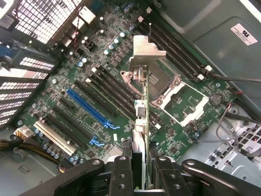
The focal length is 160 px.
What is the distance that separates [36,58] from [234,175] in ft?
1.06

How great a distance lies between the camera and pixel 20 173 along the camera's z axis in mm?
233

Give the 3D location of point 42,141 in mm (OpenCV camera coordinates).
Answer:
(-164, 78, 298)

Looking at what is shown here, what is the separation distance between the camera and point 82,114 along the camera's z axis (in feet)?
0.97

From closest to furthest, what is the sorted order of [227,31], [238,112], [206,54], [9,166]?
[227,31]
[9,166]
[206,54]
[238,112]

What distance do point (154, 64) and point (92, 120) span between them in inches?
6.02

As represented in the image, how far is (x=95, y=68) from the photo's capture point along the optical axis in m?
0.27

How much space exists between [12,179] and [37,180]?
36mm

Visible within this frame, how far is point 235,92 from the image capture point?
0.955ft

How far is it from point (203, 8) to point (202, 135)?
0.731 ft

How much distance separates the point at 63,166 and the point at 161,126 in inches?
7.51

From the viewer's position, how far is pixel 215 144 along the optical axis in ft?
1.07

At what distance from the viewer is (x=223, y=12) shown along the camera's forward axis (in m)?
0.18

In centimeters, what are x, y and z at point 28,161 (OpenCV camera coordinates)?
(-16.7, 10.1, 26.2)

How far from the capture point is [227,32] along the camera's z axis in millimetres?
201

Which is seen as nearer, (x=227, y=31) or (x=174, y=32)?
(x=227, y=31)

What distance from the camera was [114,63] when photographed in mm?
282

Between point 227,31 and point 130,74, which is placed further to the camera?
point 130,74

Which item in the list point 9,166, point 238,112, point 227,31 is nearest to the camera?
point 227,31

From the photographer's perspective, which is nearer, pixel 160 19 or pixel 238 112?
pixel 160 19

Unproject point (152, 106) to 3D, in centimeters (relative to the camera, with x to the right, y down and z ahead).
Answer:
(4.2, 1.2, 29.7)

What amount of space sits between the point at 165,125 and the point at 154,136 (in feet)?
0.10

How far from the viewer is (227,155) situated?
0.24 meters
